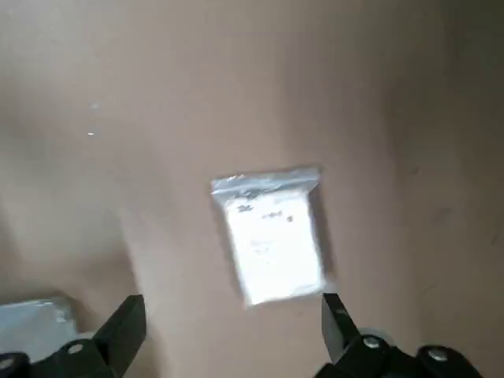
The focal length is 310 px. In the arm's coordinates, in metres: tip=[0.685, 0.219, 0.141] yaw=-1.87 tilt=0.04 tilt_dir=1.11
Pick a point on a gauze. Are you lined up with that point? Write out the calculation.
Gauze: pixel (275, 233)
Where the gripper would land: (249, 234)
Error right in the image: about 0.023 m
Error up in the image: about 0.002 m
Image right, in the arm's axes = (cos(yaw), sin(yaw)) = (cos(-1.87), sin(-1.87)) = (-0.295, -0.956)
Image up, in the arm's axes = (-sin(yaw), cos(yaw)) = (0.956, -0.295)
Move = error right * image right + error up * image up = 0.023 * (-0.295, -0.956) + 0.002 * (0.956, -0.295) = (-0.005, -0.023) m
Target = tip + move = (0.685, 0.219) + (-0.005, -0.023) = (0.680, 0.196) m
Distance to move = sqrt((-0.005)^2 + (-0.023)^2) = 0.024 m
Lined up (within 0.02 m)? 0.024 >= 0.02, so no
